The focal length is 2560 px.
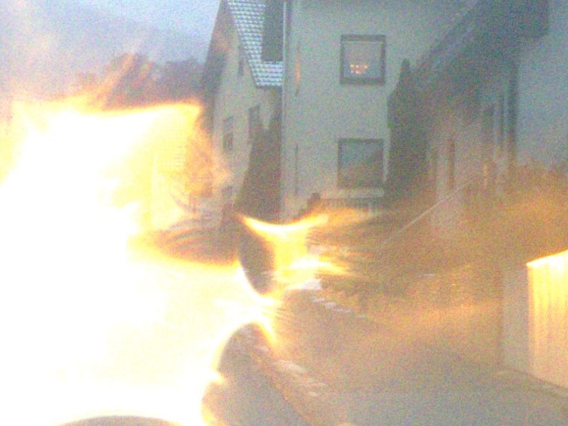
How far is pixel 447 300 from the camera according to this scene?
3246cm

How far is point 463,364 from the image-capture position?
27.2 meters

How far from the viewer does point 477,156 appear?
1763 inches

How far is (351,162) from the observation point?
68.7 m

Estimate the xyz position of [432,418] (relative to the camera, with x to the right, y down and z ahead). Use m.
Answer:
(1.14, 1.57, 19.69)

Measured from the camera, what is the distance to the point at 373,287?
44457 millimetres

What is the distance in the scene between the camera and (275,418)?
2094cm

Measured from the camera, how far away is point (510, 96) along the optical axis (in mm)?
40700

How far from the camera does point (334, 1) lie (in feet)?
226

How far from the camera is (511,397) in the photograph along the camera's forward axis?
72.8 ft

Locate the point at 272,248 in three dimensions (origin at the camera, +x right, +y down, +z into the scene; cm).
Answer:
(-33, 96, 6974)

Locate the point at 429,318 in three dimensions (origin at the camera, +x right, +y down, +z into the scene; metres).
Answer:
(1.93, 1.39, 34.10)
